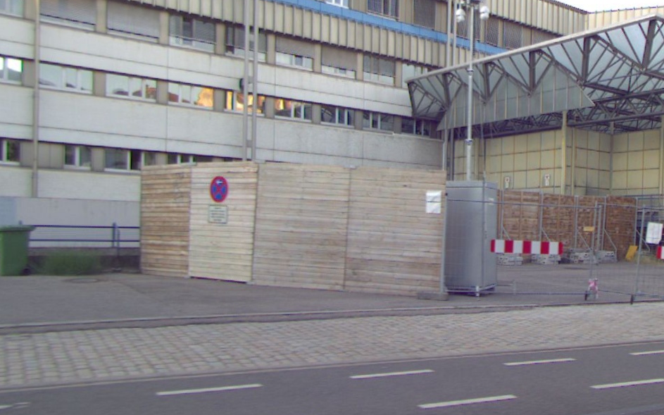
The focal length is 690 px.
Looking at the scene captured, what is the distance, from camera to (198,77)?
32.7 m

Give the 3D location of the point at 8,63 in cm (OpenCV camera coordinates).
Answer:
(-1212, -524, 2939)

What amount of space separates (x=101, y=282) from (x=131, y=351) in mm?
6094

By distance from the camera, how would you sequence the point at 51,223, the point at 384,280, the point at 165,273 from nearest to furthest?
1. the point at 384,280
2. the point at 165,273
3. the point at 51,223

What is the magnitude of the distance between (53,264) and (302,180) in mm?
6041

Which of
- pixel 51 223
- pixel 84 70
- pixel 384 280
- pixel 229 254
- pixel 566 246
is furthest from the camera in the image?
pixel 84 70

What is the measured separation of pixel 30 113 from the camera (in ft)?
95.6

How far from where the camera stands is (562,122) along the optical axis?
104ft

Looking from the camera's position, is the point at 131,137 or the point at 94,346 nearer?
the point at 94,346

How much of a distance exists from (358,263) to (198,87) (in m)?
22.3

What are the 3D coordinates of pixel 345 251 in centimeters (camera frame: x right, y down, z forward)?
(30, 88, 1441)

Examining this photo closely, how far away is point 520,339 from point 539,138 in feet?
84.2

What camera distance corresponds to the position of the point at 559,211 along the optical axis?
25.4 m

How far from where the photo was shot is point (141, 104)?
103 feet

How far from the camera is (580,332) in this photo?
10.2 m

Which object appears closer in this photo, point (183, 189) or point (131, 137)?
point (183, 189)

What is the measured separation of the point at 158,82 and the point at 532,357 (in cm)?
2680

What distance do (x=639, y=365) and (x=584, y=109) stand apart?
25487mm

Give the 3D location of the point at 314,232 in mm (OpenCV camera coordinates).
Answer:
(-325, 509, 14598)

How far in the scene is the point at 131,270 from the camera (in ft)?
57.2

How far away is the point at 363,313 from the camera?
11752mm

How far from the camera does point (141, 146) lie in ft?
104

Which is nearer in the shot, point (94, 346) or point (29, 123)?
point (94, 346)
